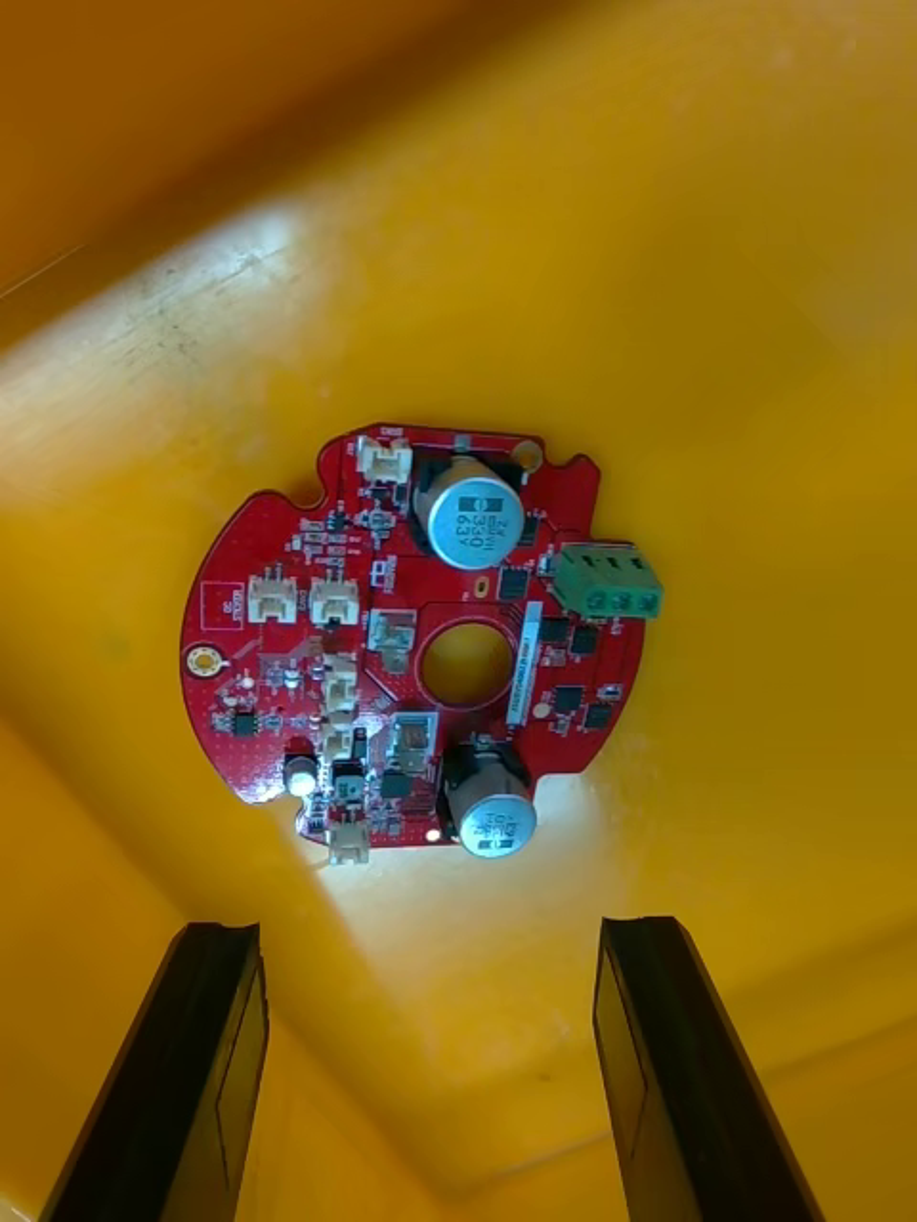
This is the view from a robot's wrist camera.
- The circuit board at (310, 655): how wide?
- 8.5 centimeters.
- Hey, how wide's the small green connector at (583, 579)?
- 1.9 centimeters.
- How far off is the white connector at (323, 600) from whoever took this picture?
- 12.9 centimeters.
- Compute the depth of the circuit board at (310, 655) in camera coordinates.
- 13.9 centimeters.
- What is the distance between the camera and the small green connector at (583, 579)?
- 13.4 centimeters.
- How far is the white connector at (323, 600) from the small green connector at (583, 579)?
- 4.6 centimeters.
